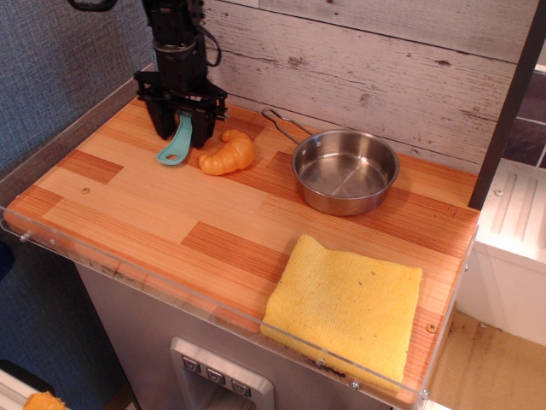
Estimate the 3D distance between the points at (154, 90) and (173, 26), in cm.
8.3
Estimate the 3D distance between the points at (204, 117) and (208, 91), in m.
0.025
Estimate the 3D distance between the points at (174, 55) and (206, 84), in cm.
5.1
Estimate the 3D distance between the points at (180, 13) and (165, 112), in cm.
12.2
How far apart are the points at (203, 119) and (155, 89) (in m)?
0.061
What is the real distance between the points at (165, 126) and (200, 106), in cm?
6.4
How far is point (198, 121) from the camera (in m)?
0.518
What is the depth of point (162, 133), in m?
0.555
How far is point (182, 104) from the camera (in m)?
0.524
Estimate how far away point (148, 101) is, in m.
0.527
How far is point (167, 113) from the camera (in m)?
0.553
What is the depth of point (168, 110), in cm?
55.3
